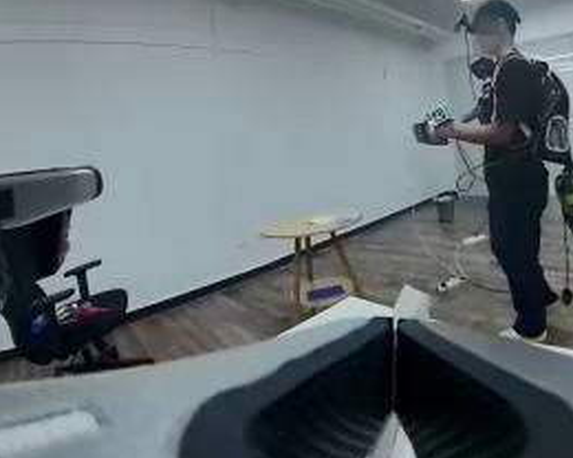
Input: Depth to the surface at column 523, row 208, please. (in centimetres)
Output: Depth: 110.6 centimetres.
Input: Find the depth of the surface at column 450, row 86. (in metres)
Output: Approximately 4.259 metres.
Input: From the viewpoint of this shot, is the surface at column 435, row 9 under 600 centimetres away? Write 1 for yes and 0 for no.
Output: 1
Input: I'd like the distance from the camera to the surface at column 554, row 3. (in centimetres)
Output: Roughly 267.8 centimetres.
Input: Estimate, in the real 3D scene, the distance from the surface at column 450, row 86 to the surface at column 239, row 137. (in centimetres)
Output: The distance is about 340.2 centimetres.
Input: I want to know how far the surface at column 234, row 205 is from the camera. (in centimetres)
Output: About 293.8 centimetres from the camera.
